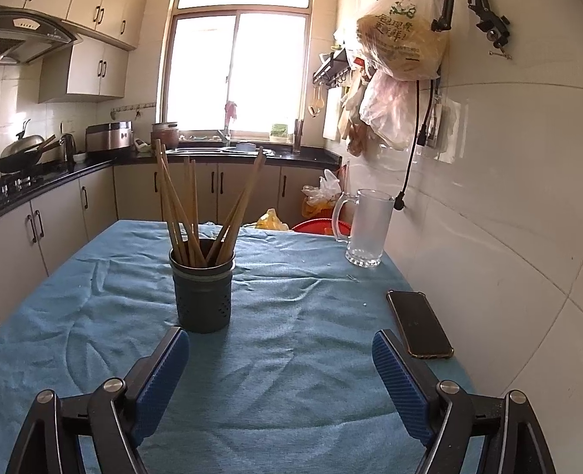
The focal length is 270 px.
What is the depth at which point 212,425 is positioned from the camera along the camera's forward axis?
20.2 cm

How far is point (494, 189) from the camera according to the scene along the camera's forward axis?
39.4cm

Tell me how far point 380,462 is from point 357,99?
1109 mm

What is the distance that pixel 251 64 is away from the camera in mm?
1796

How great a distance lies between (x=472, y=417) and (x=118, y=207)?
75.92 inches

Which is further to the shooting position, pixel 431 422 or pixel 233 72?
pixel 233 72

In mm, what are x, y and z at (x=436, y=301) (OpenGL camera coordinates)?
(350, -148, -561)

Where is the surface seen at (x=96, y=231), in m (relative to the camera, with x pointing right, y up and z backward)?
(-1.175, 0.057, -1.298)

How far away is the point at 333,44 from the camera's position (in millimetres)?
1668

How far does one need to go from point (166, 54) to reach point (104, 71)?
0.558 metres

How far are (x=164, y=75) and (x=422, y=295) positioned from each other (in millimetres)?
2326

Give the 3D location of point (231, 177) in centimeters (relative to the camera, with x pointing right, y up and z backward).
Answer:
(-35.1, 35.4, -151.6)

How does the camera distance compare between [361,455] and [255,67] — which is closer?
[361,455]

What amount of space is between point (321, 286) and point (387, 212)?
0.203 meters

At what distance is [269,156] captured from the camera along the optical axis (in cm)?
153.6

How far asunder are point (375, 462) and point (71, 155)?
212.0cm

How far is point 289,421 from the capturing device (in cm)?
22.0

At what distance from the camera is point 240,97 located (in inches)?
74.74

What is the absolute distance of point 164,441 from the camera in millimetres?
172

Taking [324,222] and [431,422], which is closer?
[431,422]

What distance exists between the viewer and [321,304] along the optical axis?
0.415m

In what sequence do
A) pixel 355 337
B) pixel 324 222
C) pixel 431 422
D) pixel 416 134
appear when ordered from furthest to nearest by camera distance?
pixel 324 222 → pixel 416 134 → pixel 355 337 → pixel 431 422

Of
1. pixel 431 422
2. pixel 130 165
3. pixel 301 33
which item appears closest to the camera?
pixel 431 422
